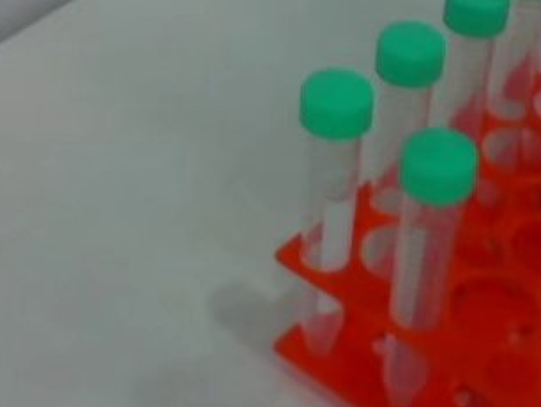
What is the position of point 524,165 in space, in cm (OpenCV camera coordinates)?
(9.4, -1.4, 39.3)

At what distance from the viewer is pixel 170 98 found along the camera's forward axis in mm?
488

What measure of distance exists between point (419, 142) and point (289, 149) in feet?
0.62

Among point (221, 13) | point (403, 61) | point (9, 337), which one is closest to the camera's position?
point (403, 61)

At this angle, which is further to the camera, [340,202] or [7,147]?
[7,147]

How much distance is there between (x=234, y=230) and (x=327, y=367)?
87 millimetres

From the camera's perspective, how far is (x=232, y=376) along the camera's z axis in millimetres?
370

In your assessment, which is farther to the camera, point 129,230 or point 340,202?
point 129,230

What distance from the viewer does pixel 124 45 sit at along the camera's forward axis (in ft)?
1.69

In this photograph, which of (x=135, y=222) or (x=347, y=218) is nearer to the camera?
(x=347, y=218)

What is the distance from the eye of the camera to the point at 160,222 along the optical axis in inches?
16.85

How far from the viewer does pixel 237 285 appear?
40.3cm

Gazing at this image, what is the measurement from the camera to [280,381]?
0.37m

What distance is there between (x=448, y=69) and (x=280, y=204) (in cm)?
11.2

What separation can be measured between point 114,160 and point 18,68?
0.256 ft

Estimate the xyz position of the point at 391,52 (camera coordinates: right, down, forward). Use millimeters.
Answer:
(35, -43, 309)

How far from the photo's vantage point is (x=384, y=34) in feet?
1.03

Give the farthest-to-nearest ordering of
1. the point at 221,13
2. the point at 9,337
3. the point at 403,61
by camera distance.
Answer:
the point at 221,13 → the point at 9,337 → the point at 403,61

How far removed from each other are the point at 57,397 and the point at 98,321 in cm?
3.5

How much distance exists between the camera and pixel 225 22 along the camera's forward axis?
53.4 centimetres

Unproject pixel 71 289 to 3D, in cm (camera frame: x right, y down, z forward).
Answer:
(-7.2, 3.1, 40.0)

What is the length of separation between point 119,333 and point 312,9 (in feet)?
0.75

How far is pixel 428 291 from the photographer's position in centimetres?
30.7
